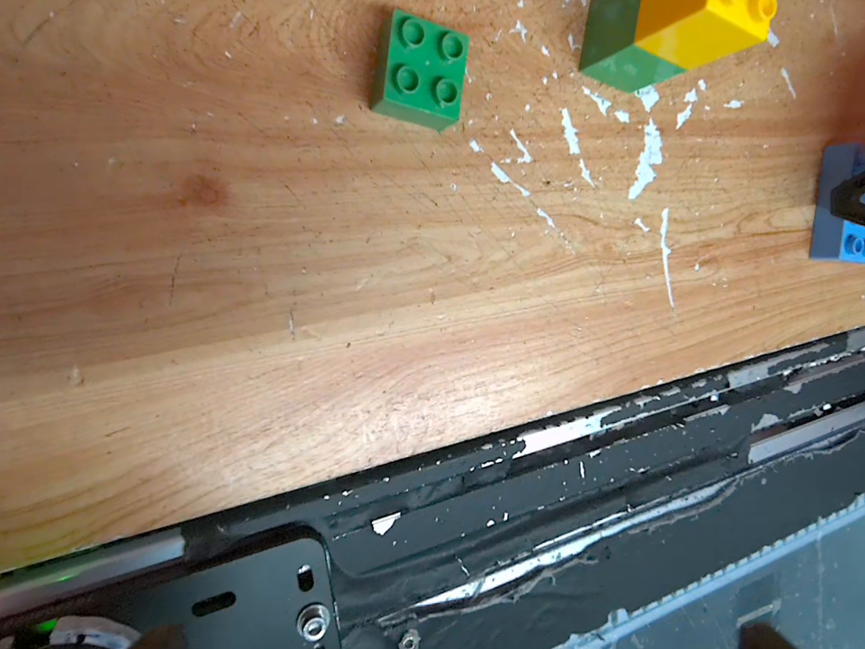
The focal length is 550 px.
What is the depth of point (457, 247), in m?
0.245
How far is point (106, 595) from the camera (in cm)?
20.3
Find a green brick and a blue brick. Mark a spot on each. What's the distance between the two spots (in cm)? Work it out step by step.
Green brick: pixel (419, 81), depth ≈ 20.7 cm
Blue brick: pixel (841, 242), depth ≈ 32.7 cm
Offset in the image plane ≈ 24.3 cm
Depth offset = 32.7 - 20.7 = 12.0 cm
Straight-line distance = √(offset in the image plane² + depth offset²) = √(24.3² + 12.0²) = 27.1 cm
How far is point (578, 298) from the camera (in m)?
0.274
